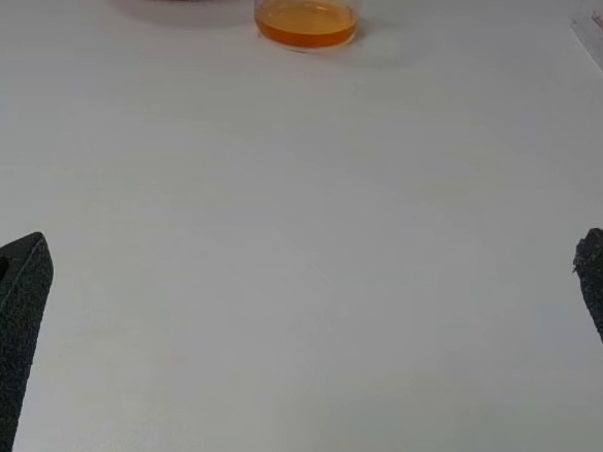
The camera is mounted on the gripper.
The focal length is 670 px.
The range offset of point (x=529, y=311) beyond point (x=436, y=410) is 4 centimeters.
The distance from the camera to point (x=124, y=124) is 39 centimeters.
The camera is separated from point (x=524, y=443) by 24 centimeters.
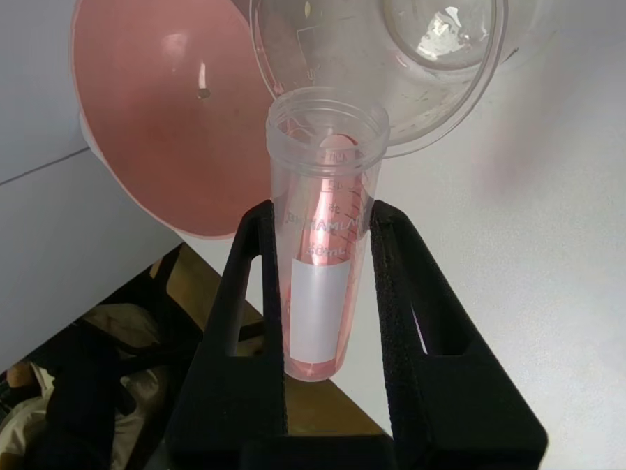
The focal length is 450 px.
The range offset of point (x=546, y=468) beyond point (x=604, y=338) is 7 centimeters.
The distance from the camera to point (x=421, y=222) is 28 centimeters.
The camera is separated from point (x=391, y=160) by 27 centimeters.
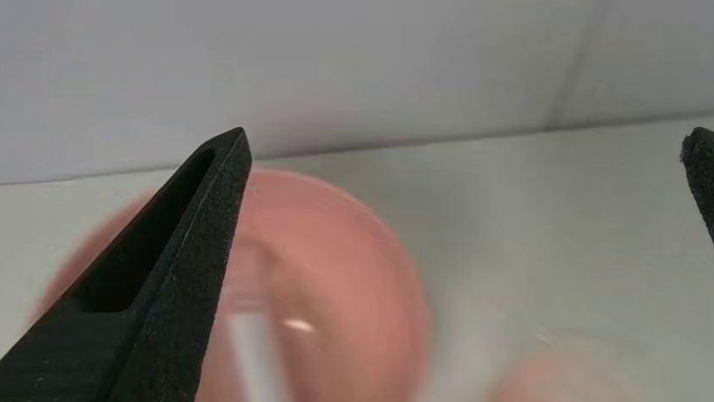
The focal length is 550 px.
The distance from the camera to point (x=151, y=179) is 35 centimeters.
The camera is separated from point (x=427, y=82) by 33 centimeters.
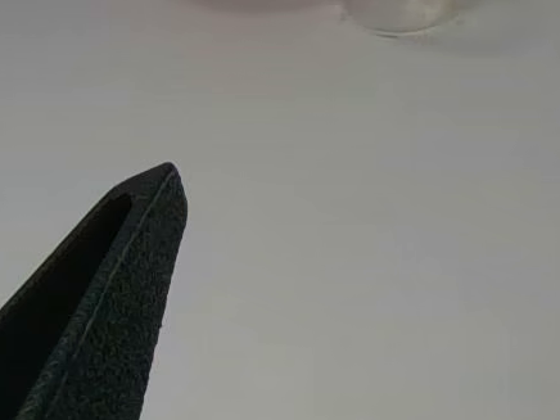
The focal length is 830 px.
The distance from the camera to point (x=258, y=50) is 49 centimeters.
The camera is separated from point (x=496, y=190) by 39 centimeters.
